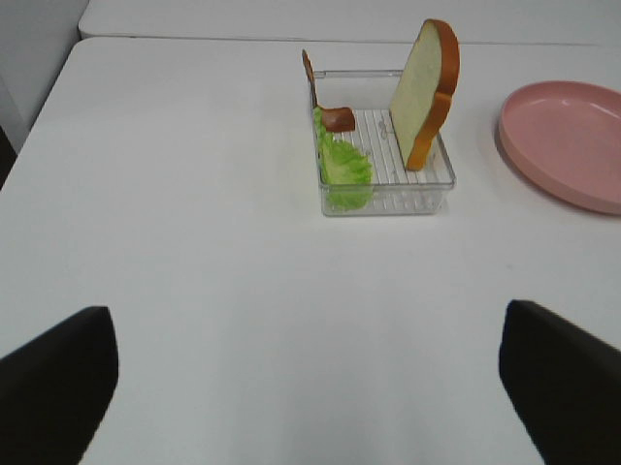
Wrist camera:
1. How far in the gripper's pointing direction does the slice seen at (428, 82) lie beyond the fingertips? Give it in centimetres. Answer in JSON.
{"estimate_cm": 39.2}
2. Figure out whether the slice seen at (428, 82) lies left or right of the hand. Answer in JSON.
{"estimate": "right"}
